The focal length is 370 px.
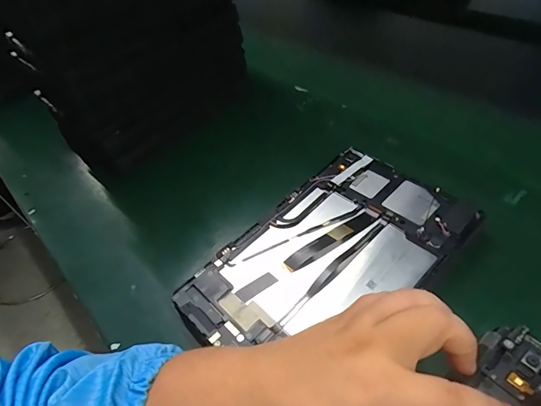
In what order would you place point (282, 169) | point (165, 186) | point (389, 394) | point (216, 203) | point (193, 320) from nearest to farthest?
point (389, 394)
point (193, 320)
point (165, 186)
point (216, 203)
point (282, 169)

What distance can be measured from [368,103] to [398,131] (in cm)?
14.7

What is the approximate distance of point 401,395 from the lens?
0.583 feet

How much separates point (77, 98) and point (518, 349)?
461 mm

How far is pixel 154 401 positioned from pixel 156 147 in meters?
0.44

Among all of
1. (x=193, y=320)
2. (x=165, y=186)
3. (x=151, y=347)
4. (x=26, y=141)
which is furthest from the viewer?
(x=165, y=186)

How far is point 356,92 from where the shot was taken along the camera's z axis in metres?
1.18

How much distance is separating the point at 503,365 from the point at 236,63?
498 millimetres

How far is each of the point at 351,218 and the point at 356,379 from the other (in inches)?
6.98

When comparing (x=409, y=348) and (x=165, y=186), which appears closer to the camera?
(x=409, y=348)

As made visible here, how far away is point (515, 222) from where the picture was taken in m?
0.33

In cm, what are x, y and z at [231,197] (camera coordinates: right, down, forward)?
(-10.8, -1.6, 103.6)

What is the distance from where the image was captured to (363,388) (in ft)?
0.59

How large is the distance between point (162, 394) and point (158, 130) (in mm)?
408

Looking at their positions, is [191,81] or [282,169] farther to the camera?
[282,169]

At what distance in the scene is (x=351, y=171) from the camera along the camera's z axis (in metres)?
0.38

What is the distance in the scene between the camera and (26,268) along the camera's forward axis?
131.5 centimetres

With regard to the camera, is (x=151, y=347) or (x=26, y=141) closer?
(x=151, y=347)

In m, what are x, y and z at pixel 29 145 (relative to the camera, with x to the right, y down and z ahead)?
(-0.455, -0.110, 0.709)

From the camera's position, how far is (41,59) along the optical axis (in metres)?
0.41

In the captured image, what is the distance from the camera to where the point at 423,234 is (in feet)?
1.04

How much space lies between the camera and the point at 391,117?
3.964ft

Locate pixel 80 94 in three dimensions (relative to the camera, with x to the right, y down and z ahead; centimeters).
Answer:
(-21.2, -12.1, 41.9)
